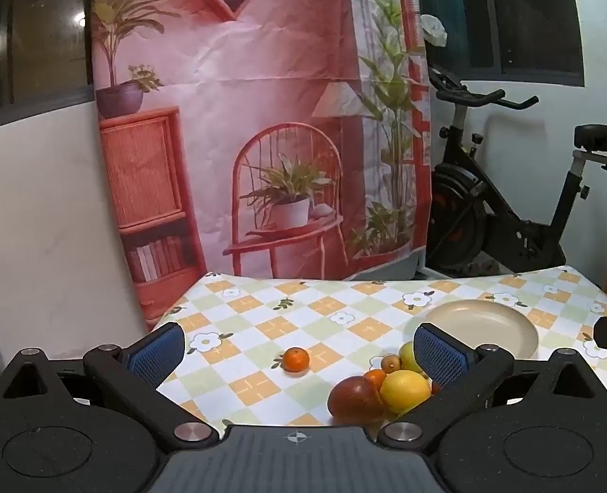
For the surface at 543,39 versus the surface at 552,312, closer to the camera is the surface at 552,312.
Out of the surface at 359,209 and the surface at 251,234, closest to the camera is the surface at 251,234.
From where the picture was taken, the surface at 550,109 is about 1.206m away.
